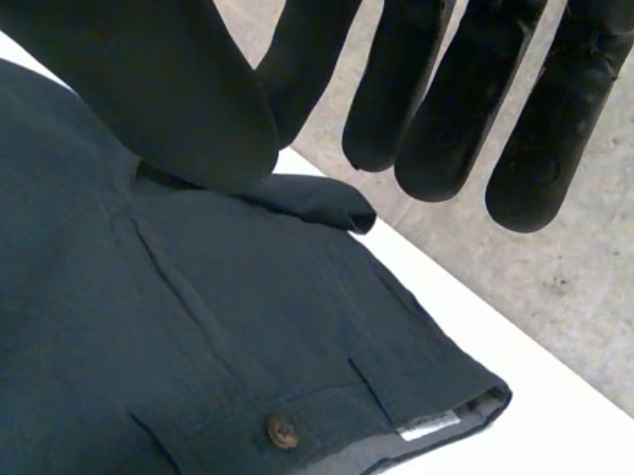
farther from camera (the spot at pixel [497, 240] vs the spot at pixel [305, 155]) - The spot at pixel [305, 155]
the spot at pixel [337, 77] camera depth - 0.78 m
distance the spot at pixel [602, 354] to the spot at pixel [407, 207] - 0.29 m
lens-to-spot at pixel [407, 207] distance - 0.74 m
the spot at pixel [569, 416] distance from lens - 0.58 m
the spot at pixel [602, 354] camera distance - 0.64 m
